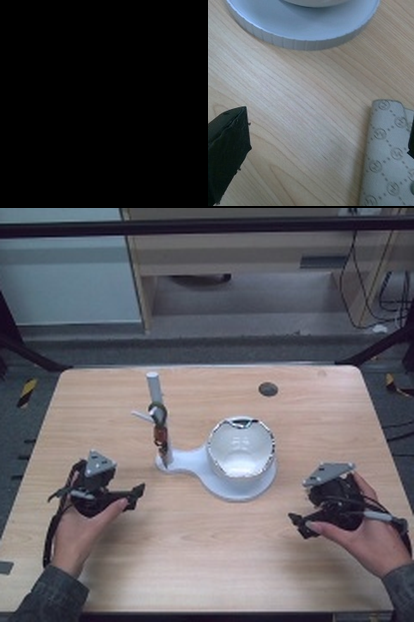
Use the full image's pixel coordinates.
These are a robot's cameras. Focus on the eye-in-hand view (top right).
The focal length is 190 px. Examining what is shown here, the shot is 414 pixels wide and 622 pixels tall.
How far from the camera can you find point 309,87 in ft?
0.549

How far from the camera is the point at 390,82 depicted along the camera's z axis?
178 mm

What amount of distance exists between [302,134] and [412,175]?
86 millimetres

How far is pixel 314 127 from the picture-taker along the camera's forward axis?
0.157 meters

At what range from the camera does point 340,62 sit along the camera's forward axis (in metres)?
0.179

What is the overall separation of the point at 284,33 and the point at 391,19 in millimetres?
121

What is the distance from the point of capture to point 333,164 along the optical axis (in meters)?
0.149

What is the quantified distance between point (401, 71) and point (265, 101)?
0.135 m

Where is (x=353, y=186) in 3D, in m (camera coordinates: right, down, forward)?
(0.033, 0.066, 0.146)

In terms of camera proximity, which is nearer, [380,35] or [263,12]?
[263,12]

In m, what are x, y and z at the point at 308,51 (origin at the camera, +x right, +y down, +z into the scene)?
(-0.002, -0.050, 0.178)

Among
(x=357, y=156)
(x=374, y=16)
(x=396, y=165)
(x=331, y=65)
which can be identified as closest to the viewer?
(x=396, y=165)

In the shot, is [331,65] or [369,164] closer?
[369,164]

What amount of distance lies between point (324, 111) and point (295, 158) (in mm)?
46

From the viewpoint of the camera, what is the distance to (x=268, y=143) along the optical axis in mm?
148

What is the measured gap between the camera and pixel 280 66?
0.170 metres

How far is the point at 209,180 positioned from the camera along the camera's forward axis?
0.202ft
